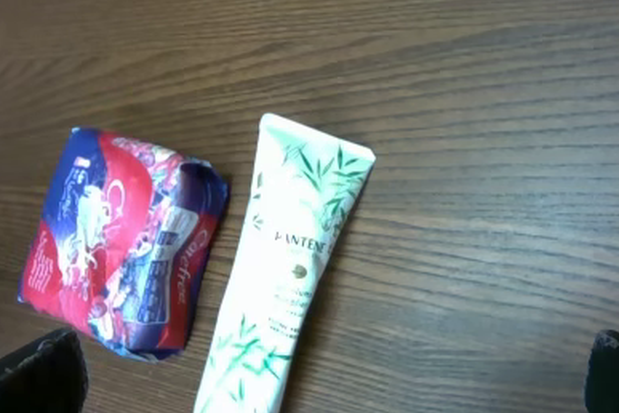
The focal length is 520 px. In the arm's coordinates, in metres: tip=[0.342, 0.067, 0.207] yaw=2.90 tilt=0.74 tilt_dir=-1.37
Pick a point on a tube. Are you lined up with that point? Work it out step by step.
Tube: pixel (311, 172)
Where the gripper would land if lowered vertically: (472, 310)
Error right in the image: about -0.084 m
Error up in the image: about 0.078 m
Image right, in the arm's axes = (cos(yaw), sin(yaw)) = (cos(2.90), sin(2.90)) = (-0.971, 0.239)
Image up, in the arm's axes = (-sin(yaw), cos(yaw)) = (-0.239, -0.971)
Move = error right * image right + error up * image up = -0.084 * (-0.971, 0.239) + 0.078 * (-0.239, -0.971) = (0.063, -0.096) m
Target = tip + move = (0.342, 0.067) + (0.063, -0.096) = (0.405, -0.029) m
Length of the move = sqrt(0.063^2 + (-0.096)^2) = 0.115 m
Lined up (within 0.02 m)? 0.115 >= 0.02, so no
